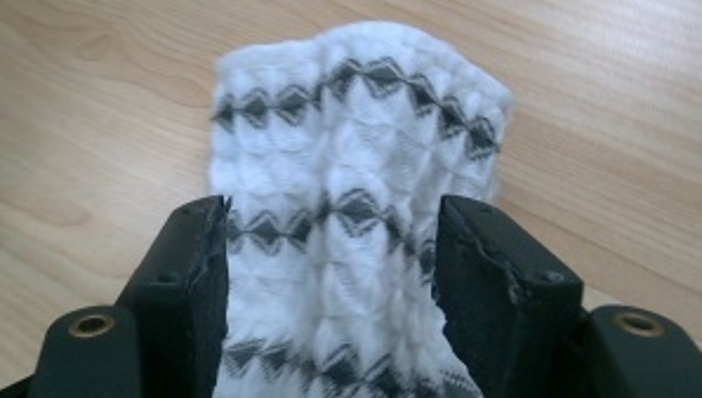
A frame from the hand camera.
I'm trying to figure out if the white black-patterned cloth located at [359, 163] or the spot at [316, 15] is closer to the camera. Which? The white black-patterned cloth located at [359, 163]
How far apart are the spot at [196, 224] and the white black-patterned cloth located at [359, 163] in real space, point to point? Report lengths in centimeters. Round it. 5 cm
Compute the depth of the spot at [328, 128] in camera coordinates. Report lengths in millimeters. 128 mm
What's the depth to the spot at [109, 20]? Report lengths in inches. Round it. 8 in
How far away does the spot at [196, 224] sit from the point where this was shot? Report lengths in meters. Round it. 0.09 m
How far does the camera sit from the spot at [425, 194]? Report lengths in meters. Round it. 0.12 m
